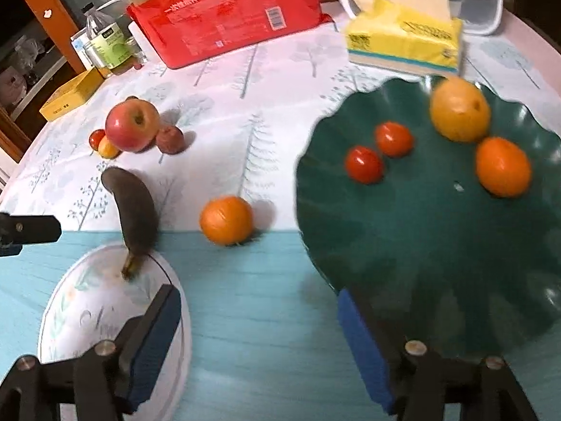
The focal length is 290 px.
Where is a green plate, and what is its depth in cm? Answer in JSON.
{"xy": [498, 290], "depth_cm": 13.4}
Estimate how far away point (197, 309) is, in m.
0.21
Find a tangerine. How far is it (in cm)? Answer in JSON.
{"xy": [503, 167], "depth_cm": 14.5}
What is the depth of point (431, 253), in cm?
16.7
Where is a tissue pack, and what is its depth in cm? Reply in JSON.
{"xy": [402, 40], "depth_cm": 24.8}
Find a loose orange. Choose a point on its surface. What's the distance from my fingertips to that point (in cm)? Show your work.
Where the fingertips would meet: pixel (261, 292), depth ≈ 12.9 cm
Loose orange: pixel (227, 220), depth ≈ 20.3 cm
Ahead = object depth − fingertip depth = 20.3 − 12.9 = 7.4 cm
Right of the fingertips ≈ -2.3 cm
Down from the fingertips ≈ -3.0 cm
Straight-line distance = √(ahead² + right² + down²) = √(7.4² + (-2.3)² + (-3.0)²) = 8.3 cm
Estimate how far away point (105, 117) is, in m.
0.47
